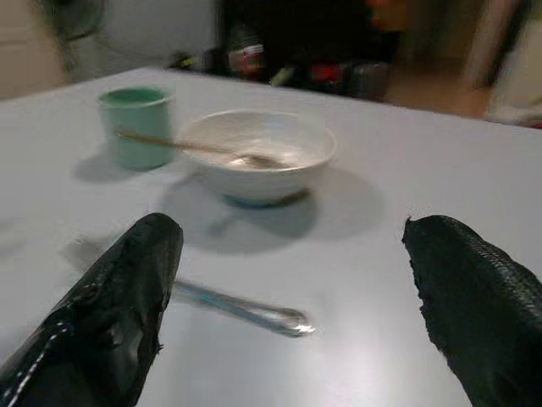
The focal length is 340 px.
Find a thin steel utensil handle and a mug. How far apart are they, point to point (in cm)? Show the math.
Thin steel utensil handle: at (290, 322), depth ≈ 23.1 cm
Mug: at (140, 114), depth ≈ 36.9 cm
Gap across the image ≈ 23.3 cm
Depth gap = 36.9 − 23.1 = 13.8 cm
Straight-line distance = √(gap across the image² + depth gap²) = √(23.3² + 13.8²) = 27.1 cm
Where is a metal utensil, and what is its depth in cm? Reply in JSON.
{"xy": [251, 160], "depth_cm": 37.1}
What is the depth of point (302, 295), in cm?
25.1
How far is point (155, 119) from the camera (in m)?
0.382
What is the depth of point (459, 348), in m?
0.074
